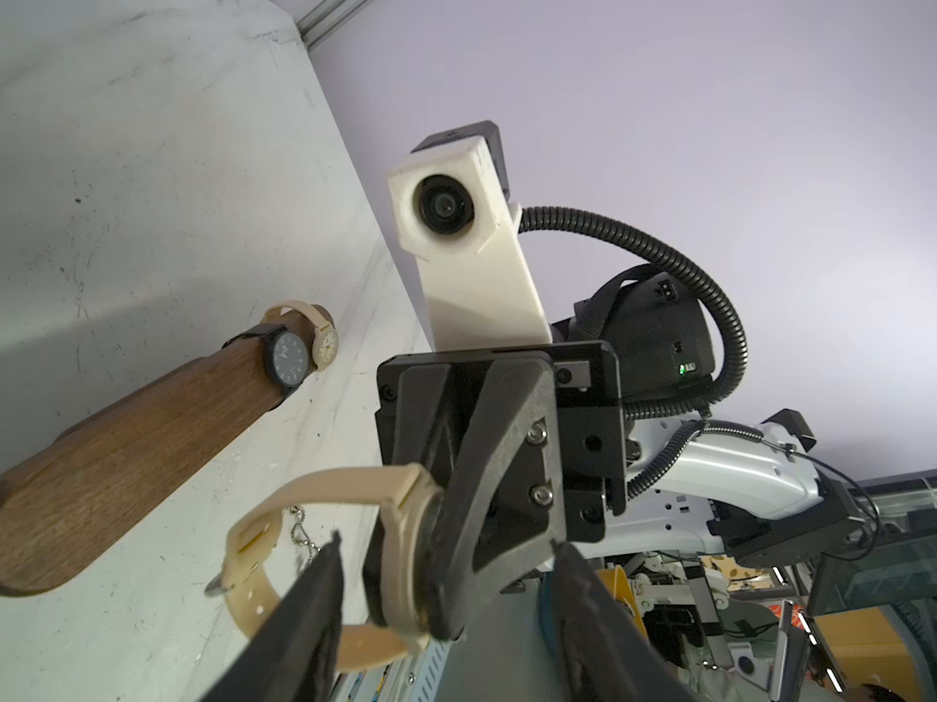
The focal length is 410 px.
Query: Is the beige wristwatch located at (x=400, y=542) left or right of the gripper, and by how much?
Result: 1.2 centimeters left
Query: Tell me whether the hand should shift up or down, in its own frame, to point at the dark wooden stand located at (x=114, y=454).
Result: Down
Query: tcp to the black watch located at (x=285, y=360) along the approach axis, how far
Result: 19.8 centimeters
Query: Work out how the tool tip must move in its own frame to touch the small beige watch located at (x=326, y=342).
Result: 10.7 centimeters left, then 7.3 centimeters down, then 24.4 centimeters forward
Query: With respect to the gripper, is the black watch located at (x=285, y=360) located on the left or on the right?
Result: Left
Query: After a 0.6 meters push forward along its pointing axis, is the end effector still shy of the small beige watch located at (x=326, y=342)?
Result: No
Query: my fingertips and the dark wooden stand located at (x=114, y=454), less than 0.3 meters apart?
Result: Yes
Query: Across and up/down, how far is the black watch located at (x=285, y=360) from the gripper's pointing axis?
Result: 12.4 centimeters left, then 6.3 centimeters down
